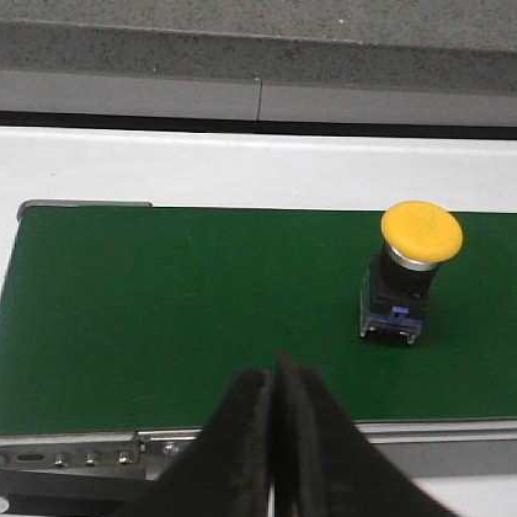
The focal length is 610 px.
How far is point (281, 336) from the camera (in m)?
0.328
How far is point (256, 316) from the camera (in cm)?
33.5
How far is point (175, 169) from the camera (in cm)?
50.8
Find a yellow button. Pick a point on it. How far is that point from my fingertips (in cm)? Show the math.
Where the fingertips would meet: at (270, 443), depth ≈ 11.6 cm
Yellow button: at (417, 228), depth ≈ 28.7 cm
Forward = object depth − fingertip depth = 28.7 − 11.6 = 17.1 cm
Right of the fingertips ≈ 6.9 cm
Down from the fingertips ≈ -5.3 cm
Total distance = √(forward² + right² + down²) = √(17.1² + 6.9² + (-5.3)²) = 19.2 cm
